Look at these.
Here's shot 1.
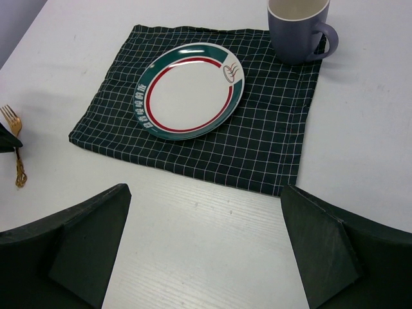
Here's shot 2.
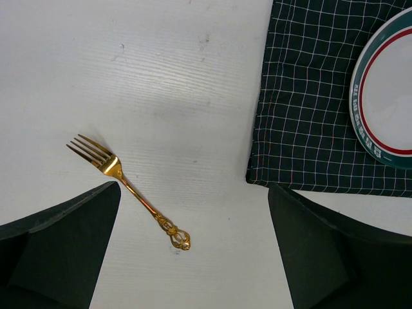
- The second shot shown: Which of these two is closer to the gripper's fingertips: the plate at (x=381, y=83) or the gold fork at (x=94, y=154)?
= gold fork
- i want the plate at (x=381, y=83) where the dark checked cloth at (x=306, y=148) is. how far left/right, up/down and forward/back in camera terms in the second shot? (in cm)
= 8.9 to the left, then 8.1 down, then 1.3 forward
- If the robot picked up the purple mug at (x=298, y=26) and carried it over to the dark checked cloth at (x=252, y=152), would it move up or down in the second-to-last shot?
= down
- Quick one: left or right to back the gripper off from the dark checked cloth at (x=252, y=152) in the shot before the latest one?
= left
